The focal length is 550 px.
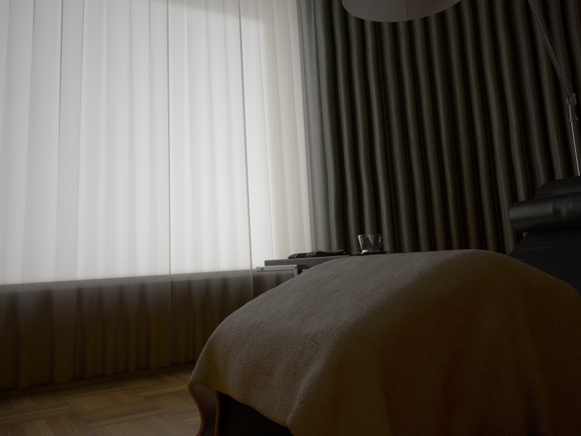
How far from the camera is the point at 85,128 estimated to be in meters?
2.66

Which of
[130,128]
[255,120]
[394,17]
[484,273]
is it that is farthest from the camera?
[255,120]

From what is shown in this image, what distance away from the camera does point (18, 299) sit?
2.45 m

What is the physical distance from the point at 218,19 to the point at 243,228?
122cm

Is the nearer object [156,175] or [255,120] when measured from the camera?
[156,175]

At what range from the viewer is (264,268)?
7.74ft

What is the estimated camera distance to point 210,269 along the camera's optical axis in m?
2.92

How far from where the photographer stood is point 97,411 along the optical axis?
6.87 ft

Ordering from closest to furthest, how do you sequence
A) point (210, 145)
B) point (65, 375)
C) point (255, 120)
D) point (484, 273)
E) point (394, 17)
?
point (484, 273), point (394, 17), point (65, 375), point (210, 145), point (255, 120)

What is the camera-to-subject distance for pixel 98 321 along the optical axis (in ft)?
8.59

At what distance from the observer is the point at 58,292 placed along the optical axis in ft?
8.20

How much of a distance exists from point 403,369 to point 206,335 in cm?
190

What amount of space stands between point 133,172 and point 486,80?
6.74 ft

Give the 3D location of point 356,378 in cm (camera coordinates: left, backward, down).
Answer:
(-12, -107, 30)

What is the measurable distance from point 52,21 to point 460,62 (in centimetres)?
224

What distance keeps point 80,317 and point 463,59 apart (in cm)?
255

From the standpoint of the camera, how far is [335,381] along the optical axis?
106 cm

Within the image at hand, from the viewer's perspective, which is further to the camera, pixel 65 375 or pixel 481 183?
pixel 481 183

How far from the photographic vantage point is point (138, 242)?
274cm

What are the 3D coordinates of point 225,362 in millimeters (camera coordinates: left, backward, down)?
(166, -1443, 370)

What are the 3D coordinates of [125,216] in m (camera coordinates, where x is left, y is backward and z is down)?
(0.82, -2.72, -0.01)

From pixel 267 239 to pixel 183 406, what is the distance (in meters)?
1.18

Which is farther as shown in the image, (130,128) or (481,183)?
(481,183)
